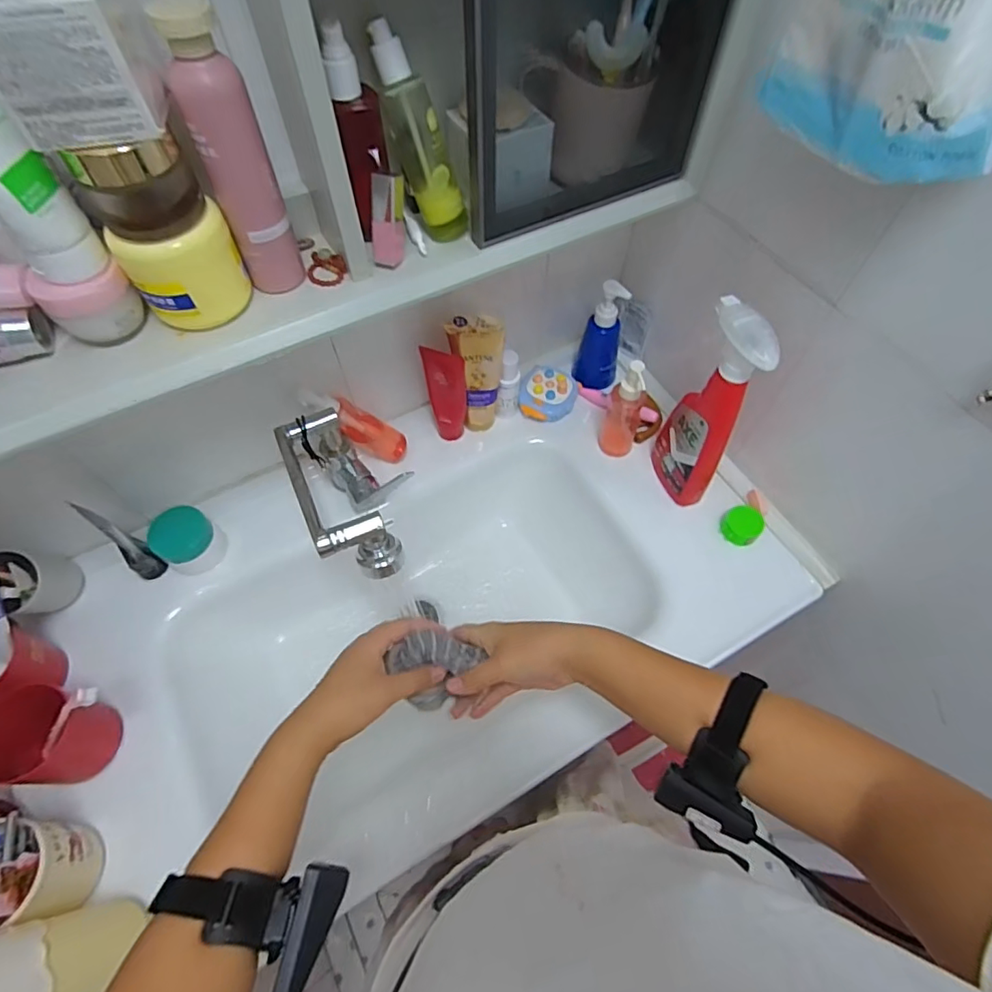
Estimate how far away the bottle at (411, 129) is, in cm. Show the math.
Opposite edges: (377, 18), (447, 241)
Actual size: about 19.3 cm
Apparent size = sqrt((447 - 377)^2 + (241 - 18)^2) = 234 px
Focal length: about 540 px
Distance from the camera = focal length * actual size / apparent size = 540 * 19.3 / 234 = 44.5 cm
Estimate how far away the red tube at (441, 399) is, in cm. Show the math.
Opposite edges: (438, 349), (456, 440)
Actual size: about 12.5 cm
Apparent size = sqrt((456 - 438)^2 + (440 - 349)^2) = 93 px
Distance from the camera = focal length * actual size / apparent size = 540 * 12.5 / 93 = 72.6 cm
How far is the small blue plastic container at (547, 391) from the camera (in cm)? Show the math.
Opposite edges: (518, 393), (578, 393)
Actual size: about 8.9 cm
Apparent size = 578 - 518 = 60 px
Distance from the camera = focal length * actual size / apparent size = 540 * 8.9 / 60 = 80.1 cm
